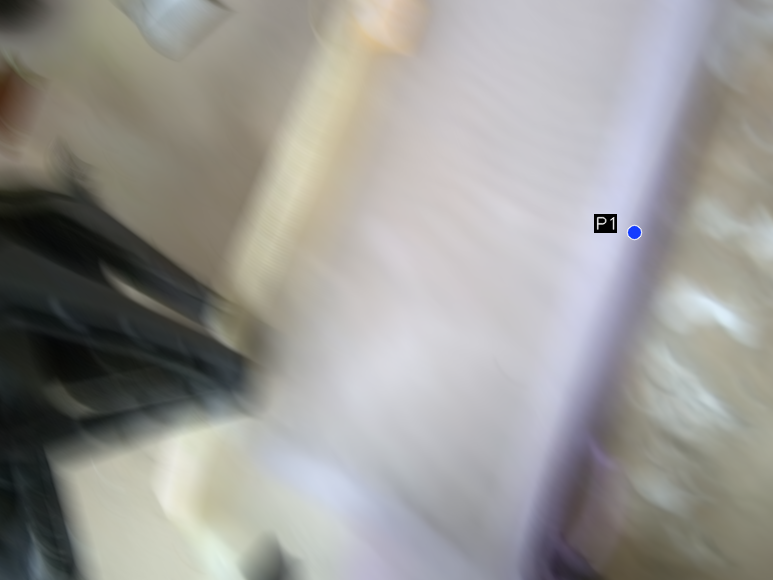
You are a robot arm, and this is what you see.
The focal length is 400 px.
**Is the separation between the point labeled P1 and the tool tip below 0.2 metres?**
Yes.

